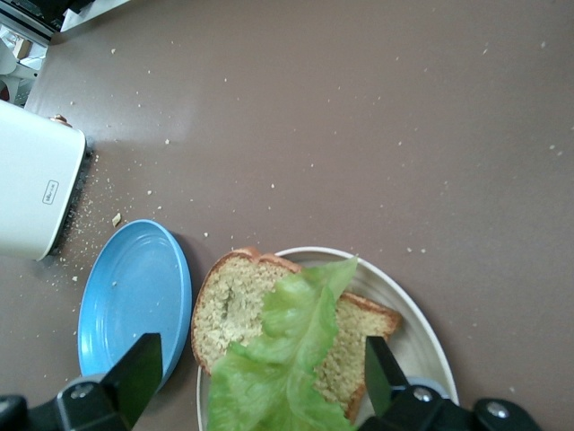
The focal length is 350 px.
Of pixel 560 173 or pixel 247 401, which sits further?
pixel 560 173

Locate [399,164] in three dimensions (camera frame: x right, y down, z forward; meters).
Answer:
(0.082, -0.039, 0.257)

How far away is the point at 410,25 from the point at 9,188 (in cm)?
57.1

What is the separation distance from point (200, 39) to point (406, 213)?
0.390 meters

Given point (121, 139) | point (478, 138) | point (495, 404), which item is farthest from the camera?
point (121, 139)

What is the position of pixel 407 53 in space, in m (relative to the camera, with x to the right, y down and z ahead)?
(0.095, -0.131, 0.277)

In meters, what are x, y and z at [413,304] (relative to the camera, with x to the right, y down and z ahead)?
(0.071, 0.051, 0.200)

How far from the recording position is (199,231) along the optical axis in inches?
14.69

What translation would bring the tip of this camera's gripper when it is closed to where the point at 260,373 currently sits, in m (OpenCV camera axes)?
(-0.004, 0.021, 0.015)

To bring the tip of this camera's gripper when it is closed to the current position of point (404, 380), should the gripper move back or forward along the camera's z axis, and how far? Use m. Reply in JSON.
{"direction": "back", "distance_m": 0.049}

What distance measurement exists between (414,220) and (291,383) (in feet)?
0.450

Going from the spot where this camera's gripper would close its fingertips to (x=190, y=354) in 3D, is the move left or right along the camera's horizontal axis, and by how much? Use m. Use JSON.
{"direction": "left", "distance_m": 0.084}

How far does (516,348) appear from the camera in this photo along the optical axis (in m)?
0.189

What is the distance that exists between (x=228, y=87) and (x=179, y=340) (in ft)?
0.926

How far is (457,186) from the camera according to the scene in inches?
9.02

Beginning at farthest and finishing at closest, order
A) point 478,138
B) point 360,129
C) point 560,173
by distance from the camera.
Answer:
point 360,129 > point 478,138 > point 560,173

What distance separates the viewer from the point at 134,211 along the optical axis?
0.462m

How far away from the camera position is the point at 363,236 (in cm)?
26.0

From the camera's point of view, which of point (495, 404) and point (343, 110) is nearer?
point (495, 404)

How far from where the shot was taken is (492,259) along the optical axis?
20.7 centimetres

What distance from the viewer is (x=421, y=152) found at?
0.820 ft

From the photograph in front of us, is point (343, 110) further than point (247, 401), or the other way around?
point (343, 110)

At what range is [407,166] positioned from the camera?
25.3 centimetres

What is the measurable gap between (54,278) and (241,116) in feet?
1.409

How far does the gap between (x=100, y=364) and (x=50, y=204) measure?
0.293m

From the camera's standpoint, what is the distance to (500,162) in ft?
0.713

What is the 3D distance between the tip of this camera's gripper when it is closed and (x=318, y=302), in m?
0.042
